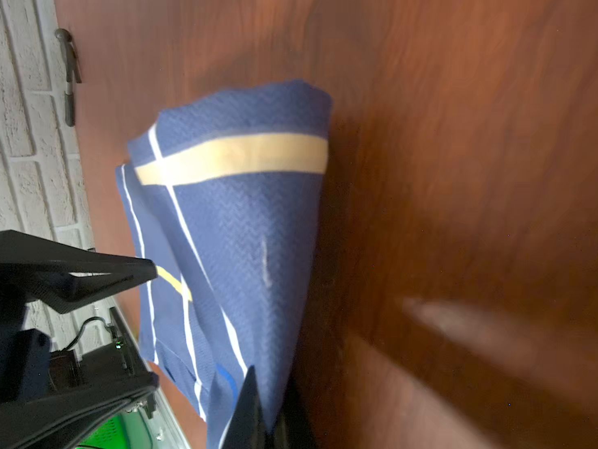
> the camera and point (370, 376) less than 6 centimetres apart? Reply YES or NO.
NO
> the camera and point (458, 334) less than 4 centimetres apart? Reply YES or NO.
NO
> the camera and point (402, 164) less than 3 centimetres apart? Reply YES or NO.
NO
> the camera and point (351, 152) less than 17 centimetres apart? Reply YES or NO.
YES
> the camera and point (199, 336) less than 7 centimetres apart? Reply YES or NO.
NO
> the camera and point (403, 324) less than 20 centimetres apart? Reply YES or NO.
YES
